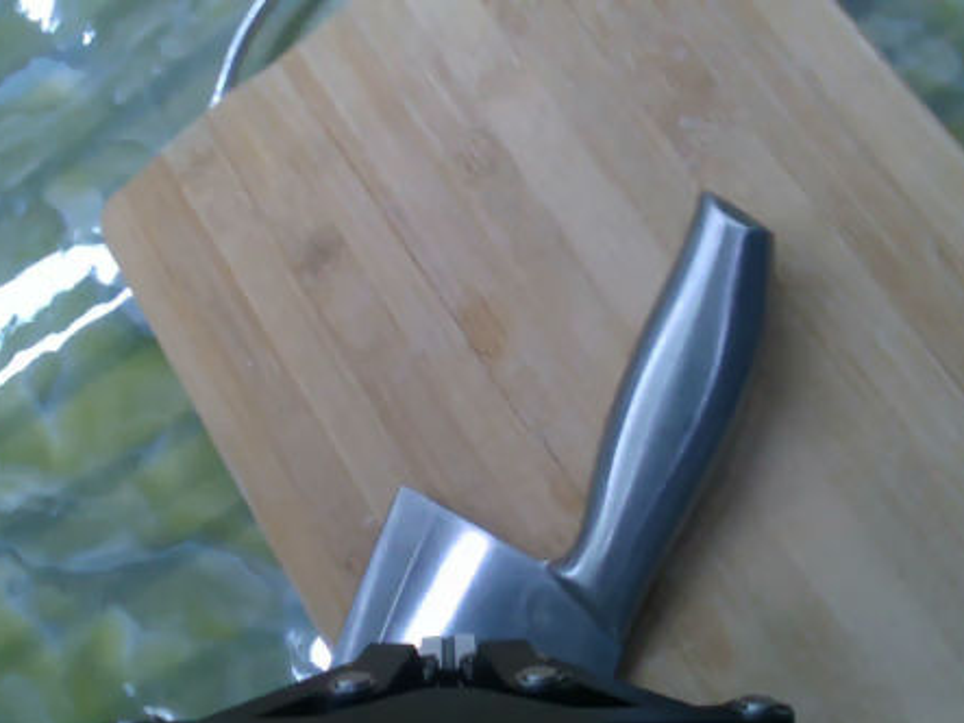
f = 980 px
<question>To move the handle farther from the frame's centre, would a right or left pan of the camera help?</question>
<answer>Left.</answer>
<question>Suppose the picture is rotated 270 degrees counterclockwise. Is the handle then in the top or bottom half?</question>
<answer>Bottom.</answer>
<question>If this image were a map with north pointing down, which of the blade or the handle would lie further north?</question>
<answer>The blade.</answer>
